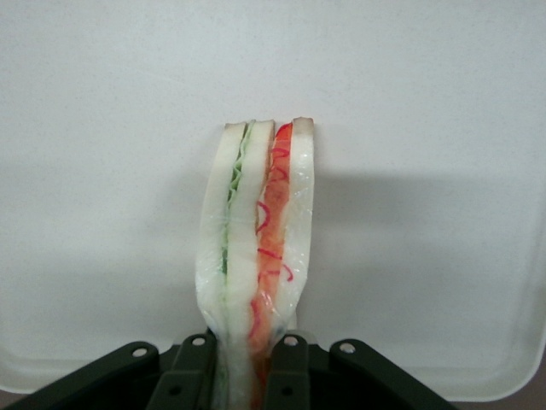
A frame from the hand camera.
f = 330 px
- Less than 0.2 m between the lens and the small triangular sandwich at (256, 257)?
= Yep.
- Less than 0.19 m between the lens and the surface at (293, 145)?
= Yep.
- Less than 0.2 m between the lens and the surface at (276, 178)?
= Yep.
